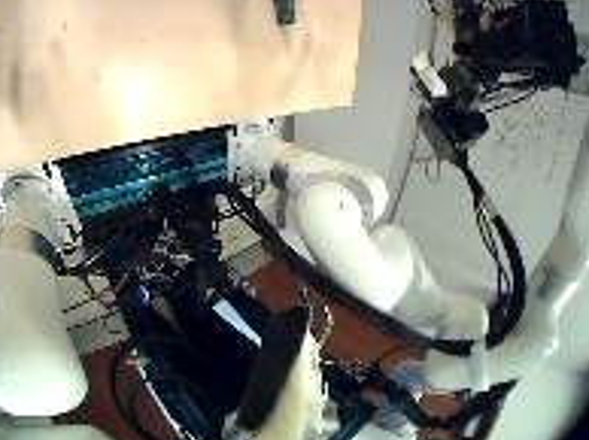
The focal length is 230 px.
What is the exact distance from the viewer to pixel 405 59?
82.6 cm

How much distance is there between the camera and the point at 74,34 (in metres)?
0.132

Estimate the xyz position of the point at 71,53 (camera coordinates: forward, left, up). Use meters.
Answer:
(0.143, 0.272, 0.177)

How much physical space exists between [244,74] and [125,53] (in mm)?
211

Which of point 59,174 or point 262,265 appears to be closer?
point 59,174

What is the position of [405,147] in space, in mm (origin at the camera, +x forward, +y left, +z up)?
(1045, -553, 323)

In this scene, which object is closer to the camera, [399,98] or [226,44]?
[226,44]

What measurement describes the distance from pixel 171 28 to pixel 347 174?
353 millimetres

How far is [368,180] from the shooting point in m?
0.361

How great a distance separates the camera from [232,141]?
44.8 cm

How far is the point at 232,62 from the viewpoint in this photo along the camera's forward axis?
317mm

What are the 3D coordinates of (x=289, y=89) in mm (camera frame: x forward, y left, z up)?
(452, 5, 284)

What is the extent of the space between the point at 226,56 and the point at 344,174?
0.282 metres

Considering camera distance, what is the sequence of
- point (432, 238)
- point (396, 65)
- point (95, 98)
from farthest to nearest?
point (432, 238) → point (396, 65) → point (95, 98)

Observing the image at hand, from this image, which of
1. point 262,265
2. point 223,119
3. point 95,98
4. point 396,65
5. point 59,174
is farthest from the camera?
point 262,265

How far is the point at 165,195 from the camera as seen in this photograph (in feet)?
1.324

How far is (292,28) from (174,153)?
35.9 cm

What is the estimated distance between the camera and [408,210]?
1.189 m

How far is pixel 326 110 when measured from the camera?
1221 mm

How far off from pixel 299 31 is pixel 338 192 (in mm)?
369

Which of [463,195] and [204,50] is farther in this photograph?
[463,195]

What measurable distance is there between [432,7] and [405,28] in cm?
86.6

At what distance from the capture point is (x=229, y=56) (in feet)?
1.008
